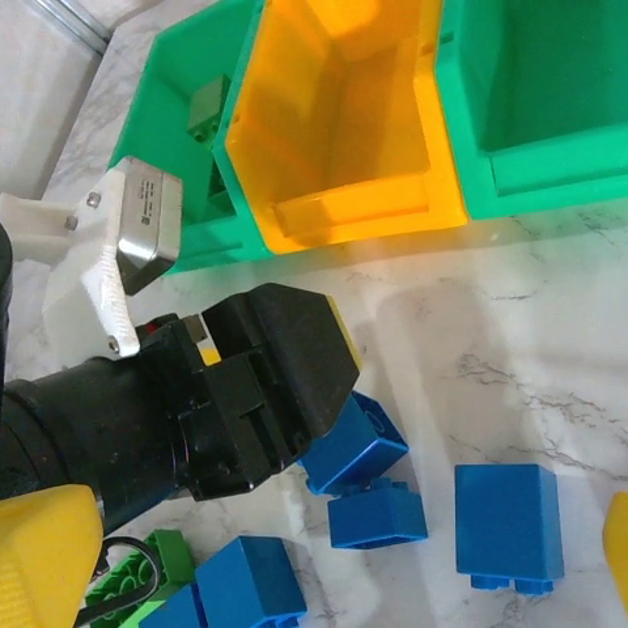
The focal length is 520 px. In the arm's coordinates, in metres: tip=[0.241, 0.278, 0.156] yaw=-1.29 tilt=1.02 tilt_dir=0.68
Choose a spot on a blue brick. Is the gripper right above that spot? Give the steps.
Blue brick: pixel (508, 503)
Spot straight below the gripper: (526, 547)
Offset right in the image ≈ -0.004 m
Offset up in the image ≈ 0.015 m
Image right, in the arm's axes = (cos(yaw), sin(yaw)) = (cos(-1.29), sin(-1.29)) = (0.277, -0.961)
Image up, in the arm's axes = (-sin(yaw), cos(yaw)) = (0.961, 0.277)
Move = offset right × image right + offset up × image up = -0.004 × (0.277, -0.961) + 0.015 × (0.961, 0.277) = (0.013, 0.008) m
Target = tip + move = (0.241, 0.278) + (0.013, 0.008) = (0.254, 0.286) m
Distance to move = √(0.013² + 0.008²) = 0.015 m
Lined up (within 0.02 m)? 0.015 < 0.02, so yes
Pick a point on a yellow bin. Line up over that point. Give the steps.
Yellow bin: pixel (339, 149)
Spot straight below the gripper: (526, 547)
Offset right in the image ≈ -0.090 m
Offset up in the image ≈ 0.244 m
Image right, in the arm's axes = (cos(yaw), sin(yaw)) = (cos(-1.29), sin(-1.29)) = (0.277, -0.961)
Image up, in the arm's axes = (-sin(yaw), cos(yaw)) = (0.961, 0.277)
Move = offset right × image right + offset up × image up = -0.090 × (0.277, -0.961) + 0.244 × (0.961, 0.277) = (0.210, 0.154) m
Target = tip + move = (0.241, 0.278) + (0.210, 0.154) = (0.451, 0.432) m
Distance to move = √(0.210² + 0.154²) = 0.260 m
Lined up before the move (within 0.02 m)? 0.260 ≥ 0.02, so no
